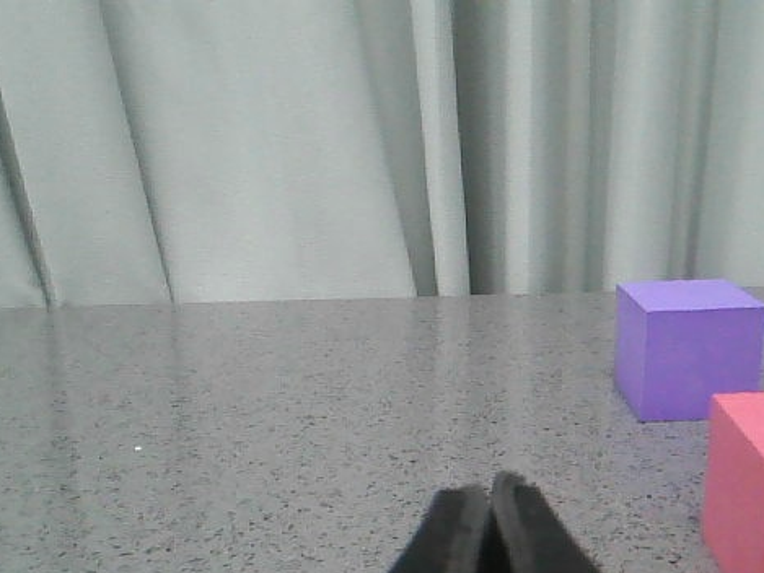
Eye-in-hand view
Would a 20 centimeters slot accommodate the purple cube widthwise?
A) Yes
B) No
Answer: A
What distance separates the purple cube from the camera?
A) 65 centimeters
B) 15 centimeters
C) 40 centimeters
D) 24 centimeters
Answer: C
